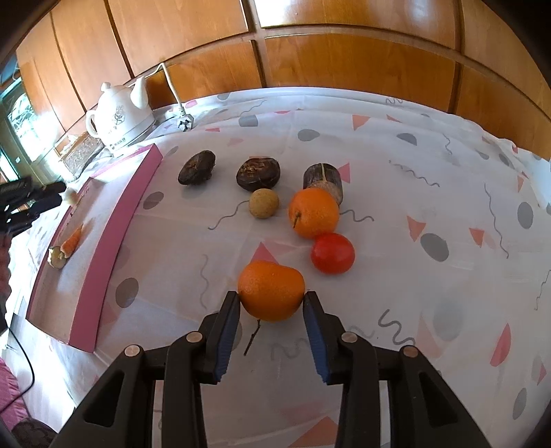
The 3D distance between the red tomato at x=332, y=253 and the small tan fruit at x=263, y=203 comes to 7.4 centimetres.
The depth of the large orange is 11.0 centimetres.
To fit around the red tomato, the fingers should spread 3.1 centimetres.
Of the red tomato and the small tan fruit, the one with the larger depth is the small tan fruit.
